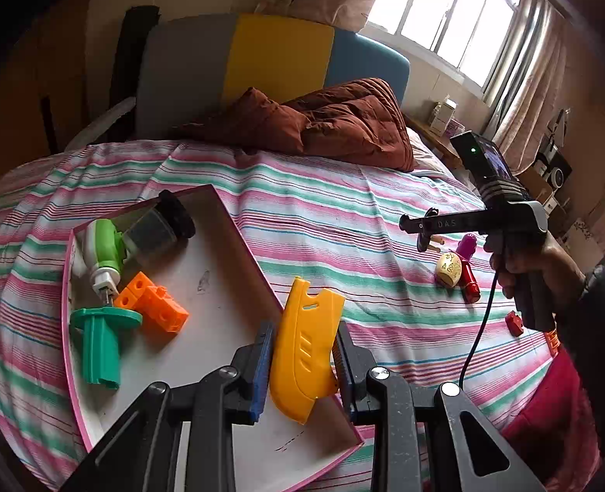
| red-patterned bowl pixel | Not in frame |
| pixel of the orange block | (155, 302) |
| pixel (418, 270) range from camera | 29 cm |
